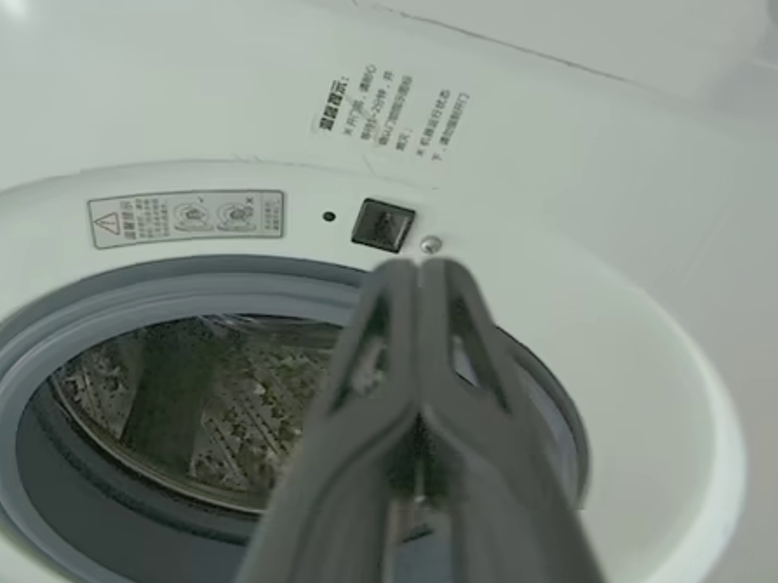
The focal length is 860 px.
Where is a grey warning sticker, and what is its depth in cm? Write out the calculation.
Pixel: (216, 213)
Edge pixels: (92, 223), (283, 211)
Apparent size = sqrt((283 - 92)**2 + (223 - 211)**2) = 191 px
Real size ~ 8.0 cm
Depth = focal length * real size / apparent size = 860 * 8.0 / 191 = 36.0 cm
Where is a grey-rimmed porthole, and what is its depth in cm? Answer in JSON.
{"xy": [101, 451], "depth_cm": 59.0}
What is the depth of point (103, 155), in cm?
31.2
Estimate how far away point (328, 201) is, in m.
0.349
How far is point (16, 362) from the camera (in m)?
0.411
